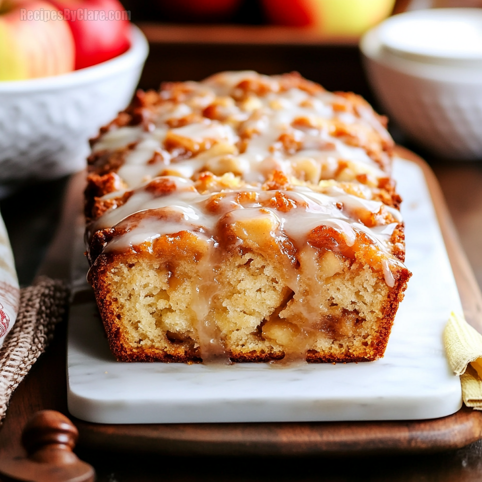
(1) Please report the distance between the lens and the white marble serving board seen at (290,385).
Solution: ~35.4 centimeters
